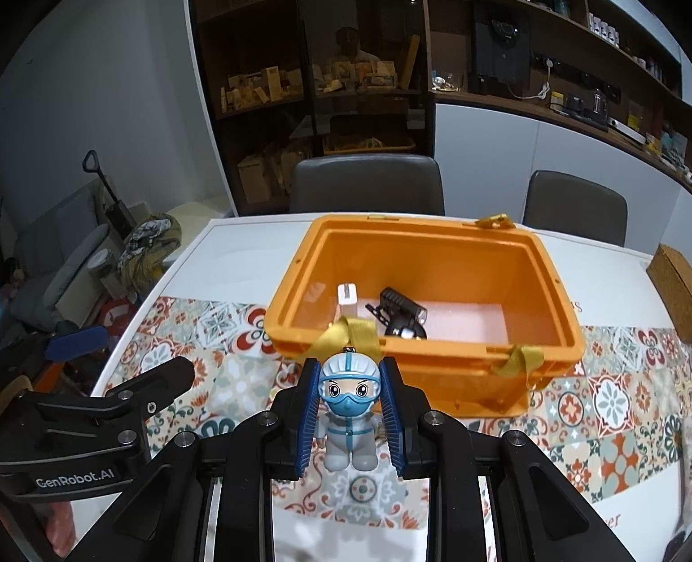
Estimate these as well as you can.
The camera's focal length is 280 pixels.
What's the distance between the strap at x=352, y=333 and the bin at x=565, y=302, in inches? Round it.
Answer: 8 inches
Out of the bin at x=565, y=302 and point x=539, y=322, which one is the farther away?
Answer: point x=539, y=322
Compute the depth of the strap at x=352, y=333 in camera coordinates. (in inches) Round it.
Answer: 8 inches
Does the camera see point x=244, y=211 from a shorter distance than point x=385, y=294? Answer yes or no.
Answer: no
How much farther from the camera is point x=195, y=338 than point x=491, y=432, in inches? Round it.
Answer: 6 inches
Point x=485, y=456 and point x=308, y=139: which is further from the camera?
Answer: point x=308, y=139
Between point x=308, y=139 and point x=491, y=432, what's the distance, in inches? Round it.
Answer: 52 inches
